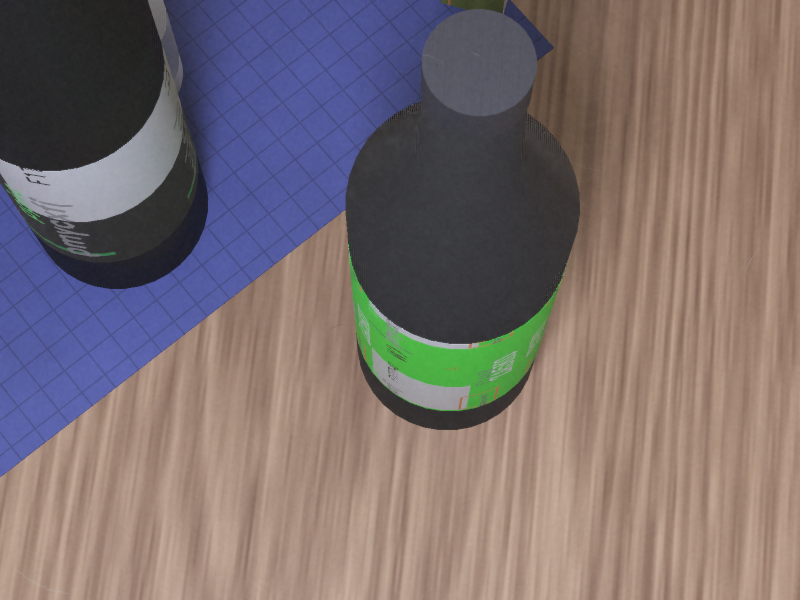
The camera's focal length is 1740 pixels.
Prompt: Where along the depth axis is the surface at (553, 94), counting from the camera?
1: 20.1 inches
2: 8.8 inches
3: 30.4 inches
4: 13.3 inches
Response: 3

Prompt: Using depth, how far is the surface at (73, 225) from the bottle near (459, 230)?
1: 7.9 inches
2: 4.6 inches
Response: 1

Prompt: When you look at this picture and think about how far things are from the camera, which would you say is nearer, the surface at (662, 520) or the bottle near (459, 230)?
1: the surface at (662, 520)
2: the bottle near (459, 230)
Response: 2

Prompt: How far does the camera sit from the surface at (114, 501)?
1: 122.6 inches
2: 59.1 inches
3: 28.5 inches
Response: 3

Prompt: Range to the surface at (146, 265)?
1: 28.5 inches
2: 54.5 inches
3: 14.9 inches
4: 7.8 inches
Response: 1

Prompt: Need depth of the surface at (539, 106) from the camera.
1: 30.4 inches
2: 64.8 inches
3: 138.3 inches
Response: 1

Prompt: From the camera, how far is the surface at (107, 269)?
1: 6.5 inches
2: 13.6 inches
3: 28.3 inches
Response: 3

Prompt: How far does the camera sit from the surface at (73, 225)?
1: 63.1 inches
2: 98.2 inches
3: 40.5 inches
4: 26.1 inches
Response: 4

